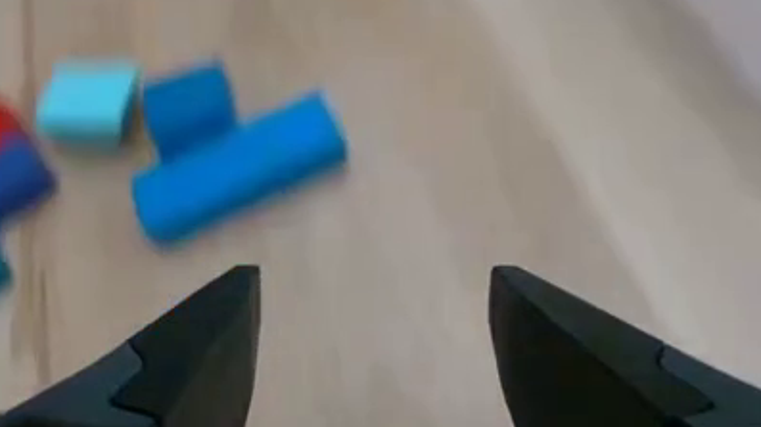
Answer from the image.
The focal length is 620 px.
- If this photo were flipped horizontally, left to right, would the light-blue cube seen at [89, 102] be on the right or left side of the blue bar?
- Right
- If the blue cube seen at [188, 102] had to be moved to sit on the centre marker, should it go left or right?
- Right
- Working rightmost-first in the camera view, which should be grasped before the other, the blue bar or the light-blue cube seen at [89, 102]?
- The blue bar
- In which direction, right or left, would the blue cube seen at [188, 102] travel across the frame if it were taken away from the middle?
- Left
